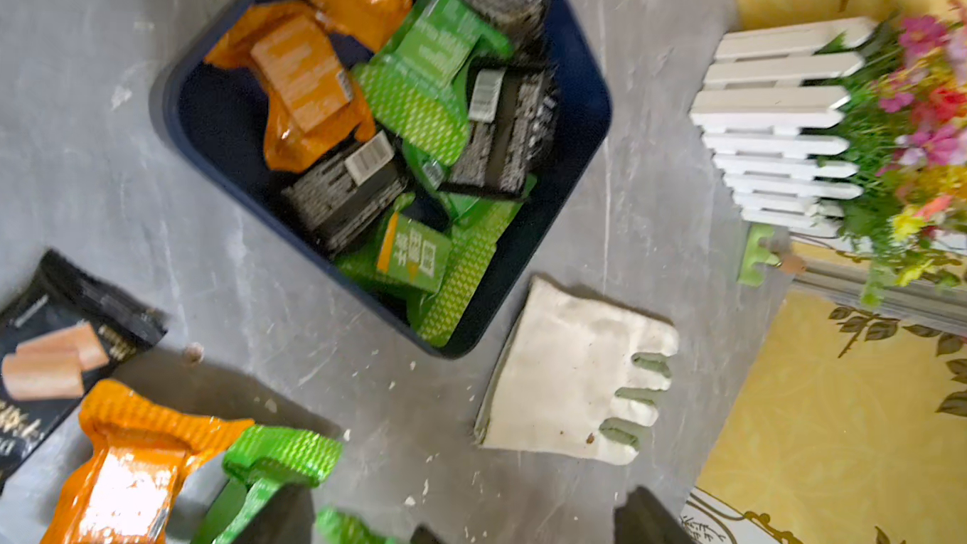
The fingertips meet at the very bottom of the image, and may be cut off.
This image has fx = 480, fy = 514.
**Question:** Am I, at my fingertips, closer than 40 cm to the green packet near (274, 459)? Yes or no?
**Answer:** Yes.

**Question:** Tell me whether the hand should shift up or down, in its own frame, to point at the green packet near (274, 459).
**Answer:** Down.

